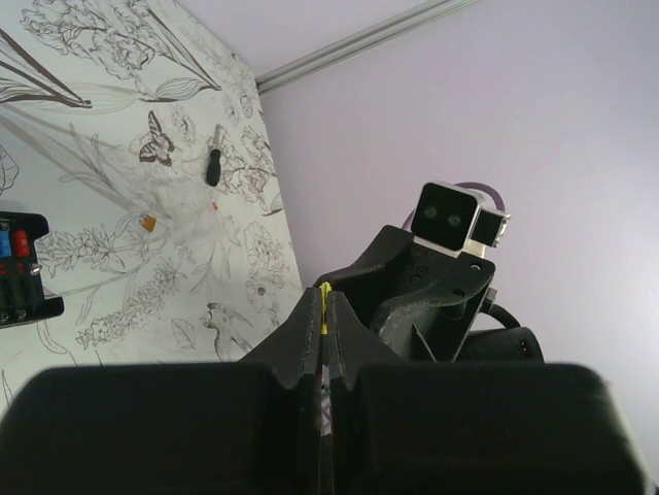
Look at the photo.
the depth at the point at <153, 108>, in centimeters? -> 54.9 cm
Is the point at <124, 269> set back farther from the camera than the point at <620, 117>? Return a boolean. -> false
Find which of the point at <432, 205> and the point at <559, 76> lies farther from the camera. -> the point at <559, 76>
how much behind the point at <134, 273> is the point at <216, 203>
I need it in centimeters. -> 18.8 cm
